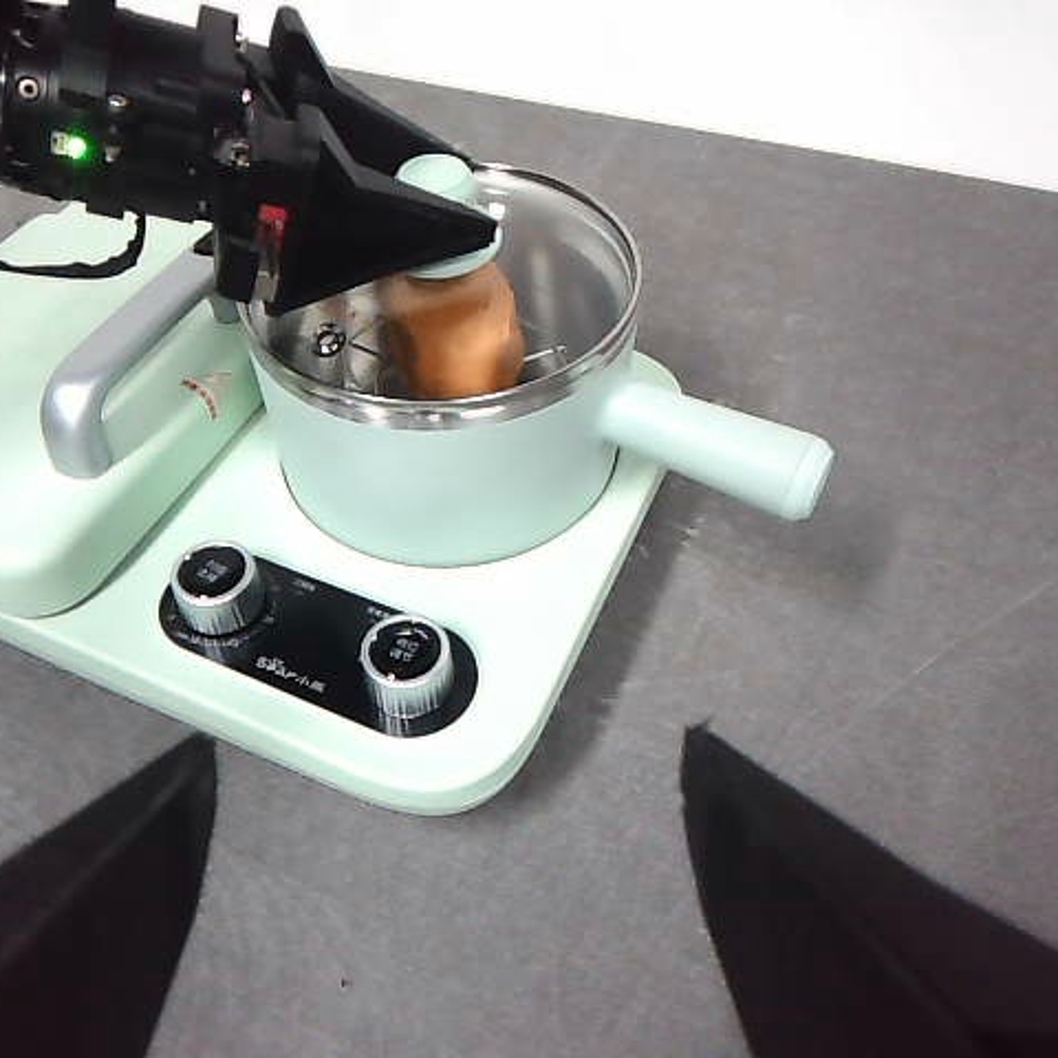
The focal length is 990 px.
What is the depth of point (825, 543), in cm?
47.4
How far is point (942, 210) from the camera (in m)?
0.64
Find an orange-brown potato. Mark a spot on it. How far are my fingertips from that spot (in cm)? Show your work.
Where the fingertips would meet: pixel (450, 764), depth ≈ 12.3 cm
Orange-brown potato: pixel (459, 331), depth ≈ 38.1 cm
Ahead = object depth - fingertip depth = 38.1 - 12.3 = 25.8 cm
Right of the fingertips ≈ 0.5 cm
Down from the fingertips ≈ -10.4 cm
Total distance = √(ahead² + right² + down²) = √(25.8² + 0.5² + (-10.4)²) = 27.8 cm
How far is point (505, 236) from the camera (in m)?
0.42
